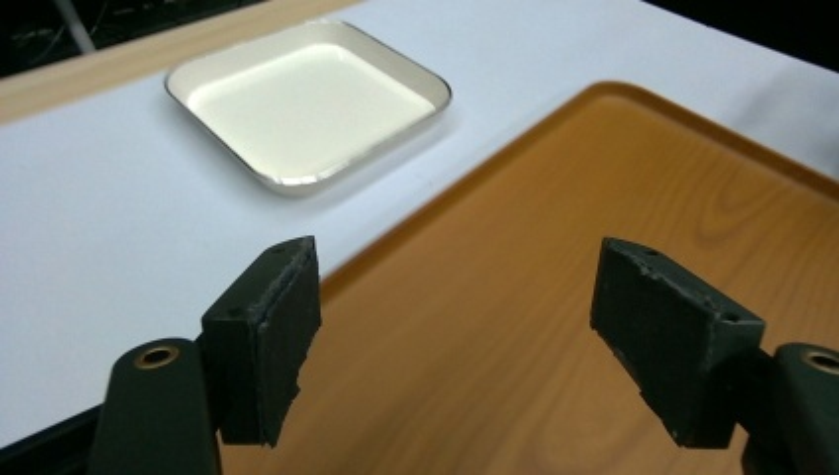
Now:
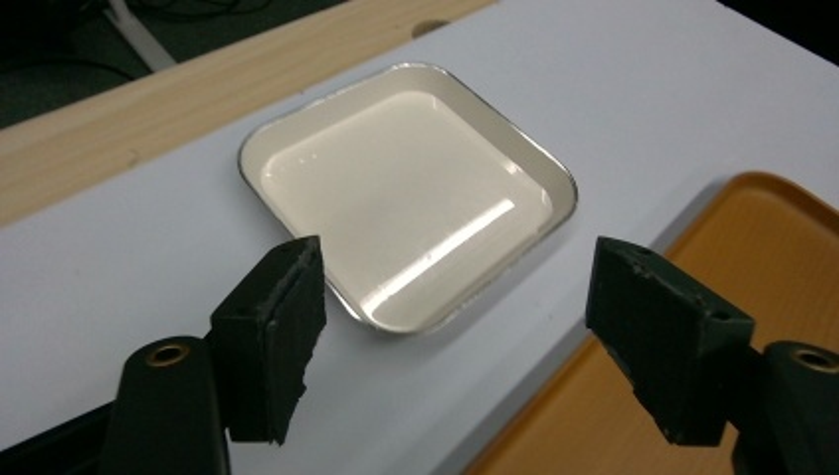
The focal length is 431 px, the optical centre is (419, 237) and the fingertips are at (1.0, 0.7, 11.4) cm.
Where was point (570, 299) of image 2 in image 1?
[447, 173]
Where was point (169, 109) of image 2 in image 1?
[115, 70]
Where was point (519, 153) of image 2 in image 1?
[407, 76]
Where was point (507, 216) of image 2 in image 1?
[395, 117]
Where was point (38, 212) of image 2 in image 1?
out of view
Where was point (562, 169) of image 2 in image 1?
[439, 78]
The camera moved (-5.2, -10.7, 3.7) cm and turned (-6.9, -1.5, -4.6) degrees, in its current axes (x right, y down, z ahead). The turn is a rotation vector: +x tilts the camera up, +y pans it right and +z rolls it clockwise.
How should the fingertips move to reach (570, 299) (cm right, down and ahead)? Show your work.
Same point in image 1: (447, 173)
Lens distortion: small
Corrected for the turn = (447, 173) rotated by (6.9, 1.5, 4.6) degrees = (467, 122)
Shift in y = 122 - 299 = -177 px
Pixels from centre = 122 - 237 = -115 px
Depth = (focal length * move down - pixels from centre * move ahead) / shift = (431 * (-10.7) - (-115) * 3.7) / (-177) = (-4611.7 - (-425.5)) / (-177) = -4186.2 / (-177) = 23.7 cm
Right of the camera = (x - centre x) * depth / focal length = (570 - 419) * 23.7 / 431 = 8.3 cm
Down from the camera = (y - centre y) * depth / focal length = (299 - 237) * 23.7 / 431 = 3.4 cm
Offset = (right, down, depth) - fingertips = (8.3, 3.4, 23.7) - (1.0, 0.7, 11.4) = (7.3, 2.7, 12.3) cm
Would the fingertips close on that exact spot? no
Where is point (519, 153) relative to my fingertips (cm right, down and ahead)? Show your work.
Same point in image 1: (407, 76)
Lens distortion: small
Corrected for the turn = (407, 76) rotated by (6.9, 1.5, 4.6) degrees = (434, 14)
Shift in y = 14 - 153 = -139 px
Pixels from centre = 14 - 237 = -223 px
Depth = (focal length * move down - pixels from centre * move ahead) / shift = (431 * (-10.7) - (-223) * 3.7) / (-139) = (-4611.7 - (-825.1)) / (-139) = -3786.6 / (-139) = 27.2 cm
Right of the camera = (x - centre x) * depth / focal length = (519 - 419) * 27.2 / 431 = 6.3 cm
Down from the camera = (y - centre y) * depth / focal length = (153 - 237) * 27.2 / 431 = -5.3 cm
Offset = (right, down, depth) - fingertips = (6.3, -5.3, 27.2) - (1.0, 0.7, 11.4) = (5.3, -6.0, 15.8) cm
Would the fingertips close on that exact spot? no
